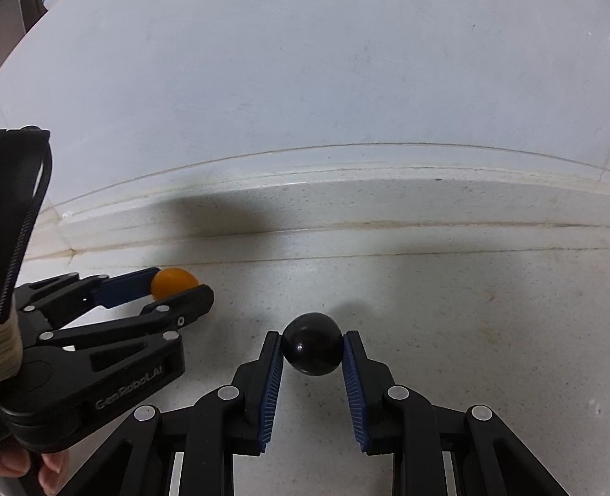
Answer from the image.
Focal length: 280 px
Q: Say how far the surface at (x=479, y=174) is from the surface at (x=206, y=358).
A: Looks like 8.7 inches.
Q: What's the distance from my viewpoint to the surface at (x=206, y=358)?
A: It's roughly 6.2 inches from the lens.
Q: Depth ordering question: the surface at (x=92, y=189) in front of the surface at (x=329, y=66) relative to the camera?
A: nope
Q: For the surface at (x=469, y=86) and the surface at (x=479, y=174), whose distance to the camera is larger?
A: Farther: the surface at (x=479, y=174)
Q: Between the surface at (x=465, y=297) and the surface at (x=329, y=66), what's the distance?
A: Straight line: 6.5 inches.
Q: I want to know how far the surface at (x=385, y=330) is from the surface at (x=92, y=189).
A: About 11.0 inches apart.
